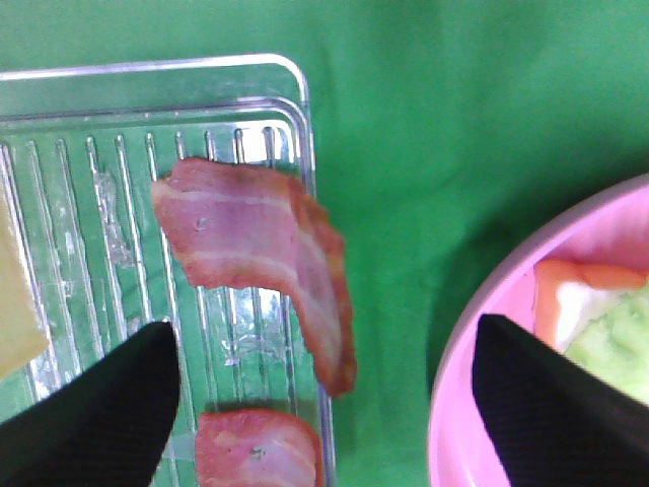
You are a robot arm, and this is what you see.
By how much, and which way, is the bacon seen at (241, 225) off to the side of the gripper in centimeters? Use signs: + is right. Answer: -2.9
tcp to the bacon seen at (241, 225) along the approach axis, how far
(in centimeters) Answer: 7.2
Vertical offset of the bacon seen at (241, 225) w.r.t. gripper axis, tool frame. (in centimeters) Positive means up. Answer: 0.5
